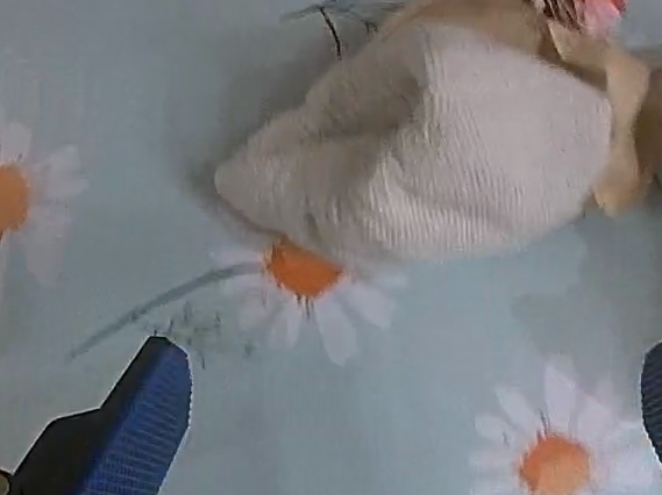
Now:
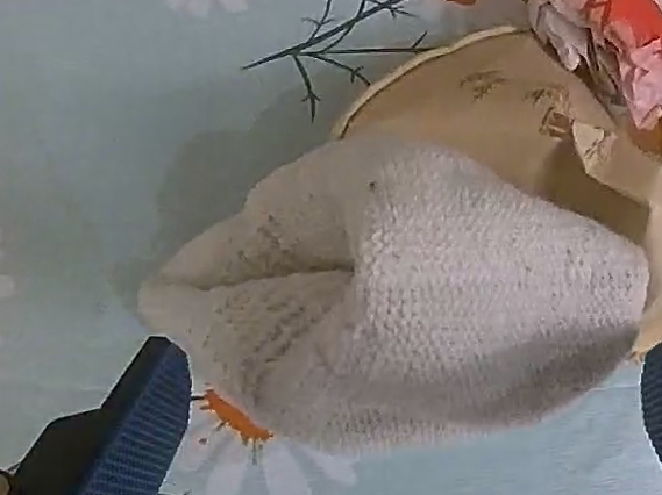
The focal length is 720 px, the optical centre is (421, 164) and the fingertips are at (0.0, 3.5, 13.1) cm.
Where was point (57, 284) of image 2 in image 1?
[130, 184]
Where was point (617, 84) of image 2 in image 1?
[573, 16]
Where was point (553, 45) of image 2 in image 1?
out of view
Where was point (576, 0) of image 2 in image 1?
out of view
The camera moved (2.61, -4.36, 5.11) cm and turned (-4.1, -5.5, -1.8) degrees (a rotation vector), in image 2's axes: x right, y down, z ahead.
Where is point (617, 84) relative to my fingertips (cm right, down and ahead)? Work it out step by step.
Match in image 1: (573, 16)
Lens distortion: small
With the camera's turn undone = (573, 16) rotated by (4.1, 5.5, 1.8) degrees = (656, -37)
Shift in y = -37 - 84 = -121 px
Pixels from centre = -37 - 164 = -201 px
Depth = (focal length × move down - pixels from centre × move ahead) / shift = (720 × (-4.36) - (-201) × 5.11) / (-121) = (-3139.2 - (-1027.11)) / (-121) = -2112.09 / (-121) = 17.5 cm
Right of the camera ≈ 4.9 cm
Down from the camera ≈ -2.0 cm
Offset = (right, down, depth) - fingertips = (4.9, -2.0, 17.5) - (0.0, 3.5, 13.1) = (4.9, -5.5, 4.4) cm
Between the fingers? no
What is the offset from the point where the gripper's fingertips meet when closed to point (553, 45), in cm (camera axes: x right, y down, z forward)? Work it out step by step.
Match in image 1: out of view, so can't triangulate
Estimated depth ≈ 17.7 cm
Right of the camera = (x - centre x) × depth / focal length = (553 - 421) × 17.7 / 720 = 3.2 cm
Down from the camera = (y - centre y) × depth / focal length = (45 - 164) × 17.7 / 720 = -2.9 cm
Offset = (right, down, depth) - fingertips = (3.2, -2.9, 17.7) - (0.0, 3.5, 13.1) = (3.2, -6.4, 4.6) cm
Between the fingers? no
